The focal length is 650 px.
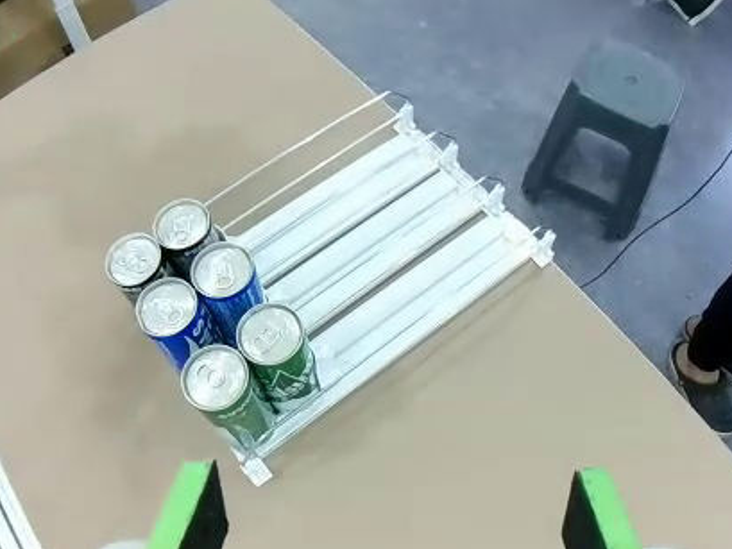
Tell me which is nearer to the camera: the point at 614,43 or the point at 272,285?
the point at 272,285

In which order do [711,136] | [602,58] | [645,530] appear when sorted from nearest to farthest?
[645,530]
[602,58]
[711,136]

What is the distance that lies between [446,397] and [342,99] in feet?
1.304

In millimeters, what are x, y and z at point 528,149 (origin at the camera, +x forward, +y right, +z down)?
(1871, 486, -379)

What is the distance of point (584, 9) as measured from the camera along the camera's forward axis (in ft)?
7.109

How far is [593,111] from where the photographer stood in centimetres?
141.8

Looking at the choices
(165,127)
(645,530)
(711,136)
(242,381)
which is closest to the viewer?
(242,381)

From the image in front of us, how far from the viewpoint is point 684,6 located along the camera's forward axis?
6.717ft

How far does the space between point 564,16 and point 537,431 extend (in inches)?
78.42

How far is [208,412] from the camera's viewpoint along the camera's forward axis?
46.1cm

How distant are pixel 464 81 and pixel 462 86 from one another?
0.025 meters

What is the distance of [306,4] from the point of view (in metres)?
2.180

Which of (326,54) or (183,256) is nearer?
(183,256)

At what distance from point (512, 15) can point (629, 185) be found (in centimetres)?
94.5

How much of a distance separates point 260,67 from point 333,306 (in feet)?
1.215

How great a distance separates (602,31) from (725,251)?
93.6 cm

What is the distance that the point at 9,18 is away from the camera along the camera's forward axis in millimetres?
1695

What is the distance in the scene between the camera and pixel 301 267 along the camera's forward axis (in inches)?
26.26

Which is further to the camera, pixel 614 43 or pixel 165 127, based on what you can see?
pixel 614 43

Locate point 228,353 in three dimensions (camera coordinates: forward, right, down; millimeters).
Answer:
(478, -104, 59)

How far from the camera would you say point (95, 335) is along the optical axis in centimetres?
64.5

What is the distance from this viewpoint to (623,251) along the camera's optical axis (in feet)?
5.589

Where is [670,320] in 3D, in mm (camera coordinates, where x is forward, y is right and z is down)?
(1604, 820, 120)
